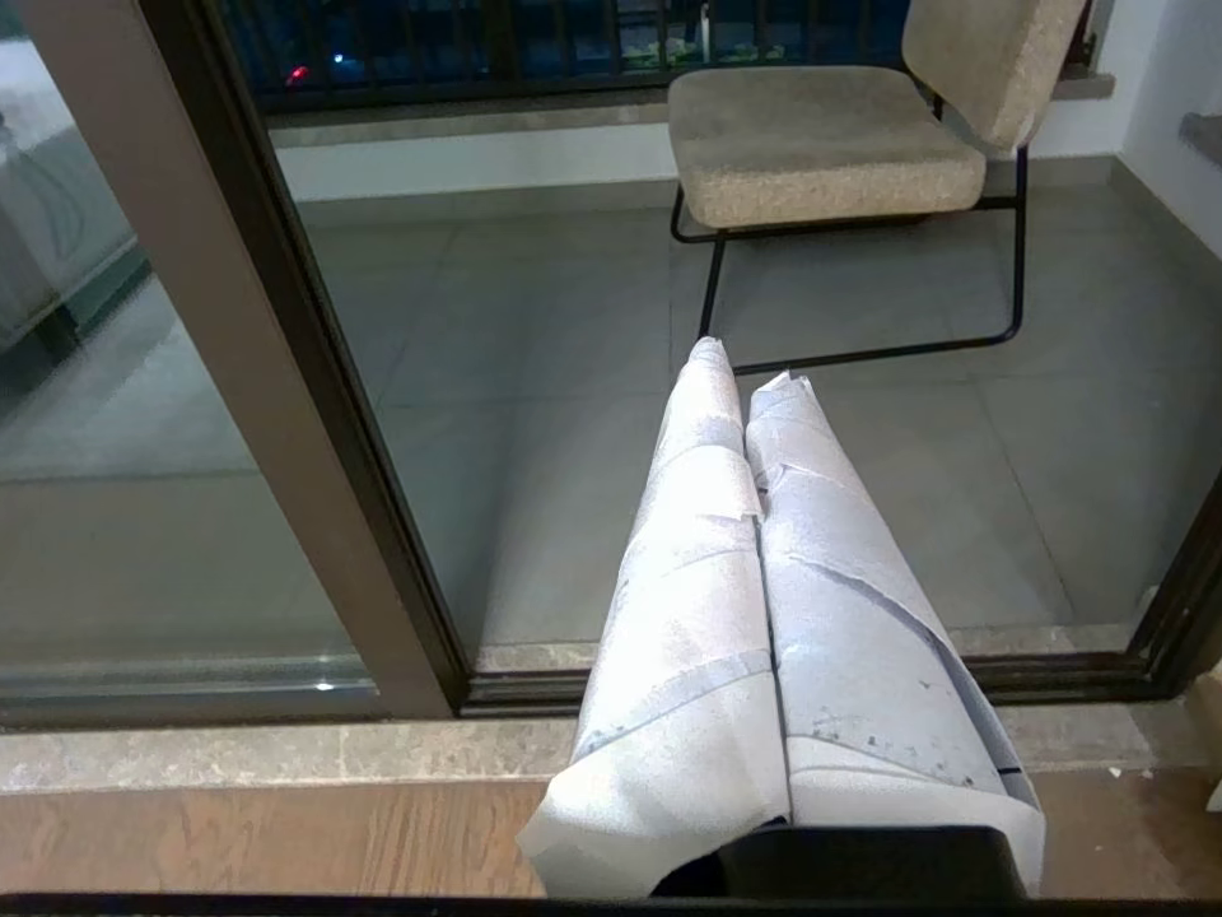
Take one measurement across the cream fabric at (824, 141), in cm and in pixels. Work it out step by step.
Real size ≈ 51.9 cm
Edge pixels: (674, 152), (950, 132)
Size in the image = √((950 - 674)² + (152 - 132)²) = 277 px
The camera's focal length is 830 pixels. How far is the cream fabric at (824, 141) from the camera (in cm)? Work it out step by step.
Distance = focal length · real size / size in the image = 830 · 51.9 / 277 = 155.5 cm
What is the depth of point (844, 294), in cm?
186.9
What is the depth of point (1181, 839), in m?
0.955
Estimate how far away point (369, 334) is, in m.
1.852
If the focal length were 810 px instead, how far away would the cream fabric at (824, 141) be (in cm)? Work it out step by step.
Distance = focal length · real size / size in the image = 810 · 51.9 / 277 = 151.8 cm
